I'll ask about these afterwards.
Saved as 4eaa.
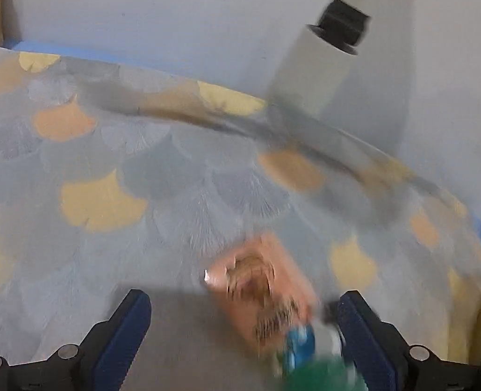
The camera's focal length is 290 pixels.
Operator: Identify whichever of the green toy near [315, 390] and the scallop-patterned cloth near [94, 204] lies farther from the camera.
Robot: scallop-patterned cloth
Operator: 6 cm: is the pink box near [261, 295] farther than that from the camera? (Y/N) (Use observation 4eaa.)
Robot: Y
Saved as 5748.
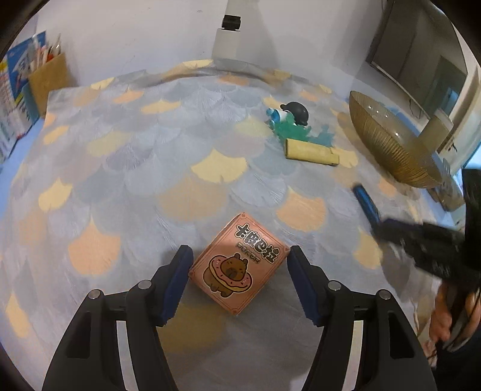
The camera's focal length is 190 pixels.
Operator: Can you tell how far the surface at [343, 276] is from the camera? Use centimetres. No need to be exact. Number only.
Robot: 14
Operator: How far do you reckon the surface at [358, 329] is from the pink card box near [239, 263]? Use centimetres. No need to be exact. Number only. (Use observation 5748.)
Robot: 13
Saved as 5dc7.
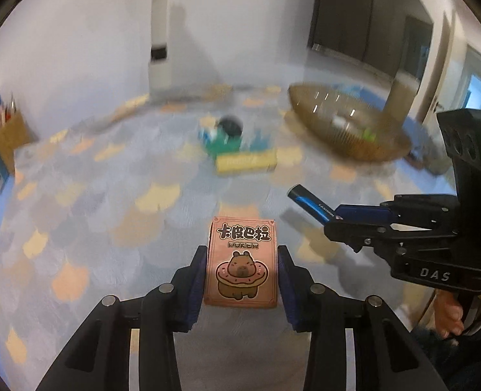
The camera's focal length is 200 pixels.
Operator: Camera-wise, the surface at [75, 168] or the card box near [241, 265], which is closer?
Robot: card box near [241, 265]
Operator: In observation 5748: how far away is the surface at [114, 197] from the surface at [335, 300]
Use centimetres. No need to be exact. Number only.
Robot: 17
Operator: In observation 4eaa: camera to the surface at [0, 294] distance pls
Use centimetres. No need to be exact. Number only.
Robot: 11
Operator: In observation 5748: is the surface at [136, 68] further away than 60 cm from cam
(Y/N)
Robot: N
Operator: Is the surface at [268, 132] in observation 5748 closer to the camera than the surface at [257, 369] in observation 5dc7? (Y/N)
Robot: N
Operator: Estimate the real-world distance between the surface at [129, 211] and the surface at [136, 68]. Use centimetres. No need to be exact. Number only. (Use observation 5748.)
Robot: 35
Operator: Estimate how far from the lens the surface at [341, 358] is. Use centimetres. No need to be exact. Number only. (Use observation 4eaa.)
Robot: 13
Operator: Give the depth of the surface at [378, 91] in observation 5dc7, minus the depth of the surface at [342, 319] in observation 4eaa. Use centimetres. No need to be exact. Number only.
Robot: 61
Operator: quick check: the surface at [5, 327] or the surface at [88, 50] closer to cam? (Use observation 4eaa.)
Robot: surface at [5, 327]
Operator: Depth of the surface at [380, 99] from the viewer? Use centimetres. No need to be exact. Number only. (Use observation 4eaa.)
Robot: 28
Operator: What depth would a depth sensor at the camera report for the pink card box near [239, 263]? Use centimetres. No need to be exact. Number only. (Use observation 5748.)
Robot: 10
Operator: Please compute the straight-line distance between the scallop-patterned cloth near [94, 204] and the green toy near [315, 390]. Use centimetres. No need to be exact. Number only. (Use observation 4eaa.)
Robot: 17
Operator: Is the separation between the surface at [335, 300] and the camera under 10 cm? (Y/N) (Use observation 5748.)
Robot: Y
